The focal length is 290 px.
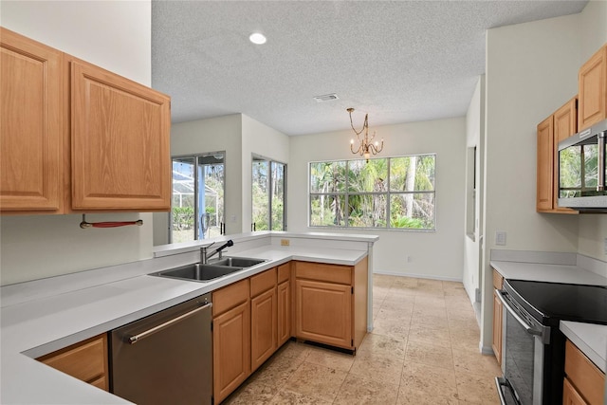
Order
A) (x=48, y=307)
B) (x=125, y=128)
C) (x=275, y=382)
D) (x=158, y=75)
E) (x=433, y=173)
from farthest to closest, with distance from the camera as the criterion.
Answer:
(x=433, y=173)
(x=158, y=75)
(x=275, y=382)
(x=125, y=128)
(x=48, y=307)

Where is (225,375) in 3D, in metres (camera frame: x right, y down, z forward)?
(-0.53, 1.17, 1.94)

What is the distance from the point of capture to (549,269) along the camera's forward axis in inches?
87.7

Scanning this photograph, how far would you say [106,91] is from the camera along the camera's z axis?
61.1 inches

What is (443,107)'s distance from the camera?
15.1ft

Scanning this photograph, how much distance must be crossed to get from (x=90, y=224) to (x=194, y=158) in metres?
4.05

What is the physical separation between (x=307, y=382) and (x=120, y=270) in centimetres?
162

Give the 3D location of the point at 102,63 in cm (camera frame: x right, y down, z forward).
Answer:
(-129, -89, 183)

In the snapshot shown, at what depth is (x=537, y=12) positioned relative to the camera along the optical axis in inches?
92.0

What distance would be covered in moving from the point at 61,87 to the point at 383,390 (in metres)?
2.77

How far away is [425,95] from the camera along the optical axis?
408 centimetres

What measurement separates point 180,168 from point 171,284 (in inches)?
172

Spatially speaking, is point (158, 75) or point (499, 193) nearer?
point (499, 193)

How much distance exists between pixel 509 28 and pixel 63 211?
11.7 feet

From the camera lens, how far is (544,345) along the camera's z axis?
53.5 inches

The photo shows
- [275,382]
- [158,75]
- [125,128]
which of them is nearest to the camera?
[125,128]

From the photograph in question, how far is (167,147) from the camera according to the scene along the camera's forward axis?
188cm

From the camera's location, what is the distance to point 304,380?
7.48 ft

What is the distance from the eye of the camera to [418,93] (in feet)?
13.1

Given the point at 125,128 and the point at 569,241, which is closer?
the point at 125,128

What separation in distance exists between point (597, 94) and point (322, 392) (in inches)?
100

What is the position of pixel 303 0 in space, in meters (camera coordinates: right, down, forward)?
(0.00, -1.55, 2.20)

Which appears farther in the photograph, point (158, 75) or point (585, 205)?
point (158, 75)
